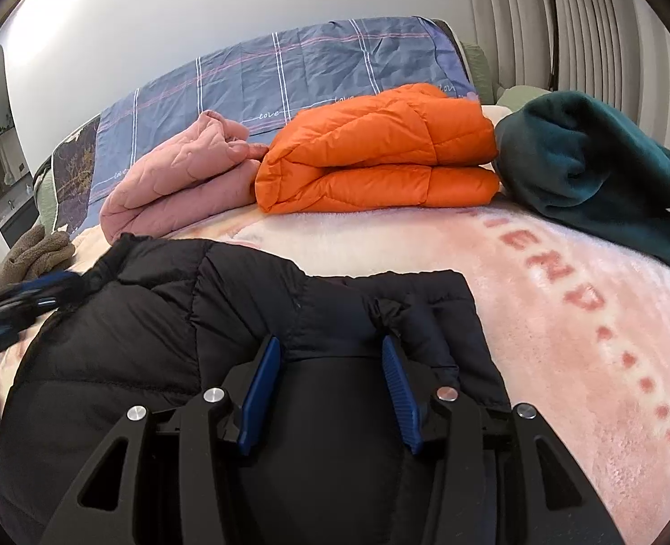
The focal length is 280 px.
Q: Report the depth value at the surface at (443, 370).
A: 0.10 m, roughly.
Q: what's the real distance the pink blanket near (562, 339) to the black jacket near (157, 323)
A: Around 0.20 m.
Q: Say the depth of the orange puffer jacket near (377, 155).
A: Estimated at 0.21 m.
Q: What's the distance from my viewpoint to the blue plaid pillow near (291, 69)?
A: 0.75 m, roughly.
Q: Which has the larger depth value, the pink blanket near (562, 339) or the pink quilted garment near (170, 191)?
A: Looks like the pink quilted garment.
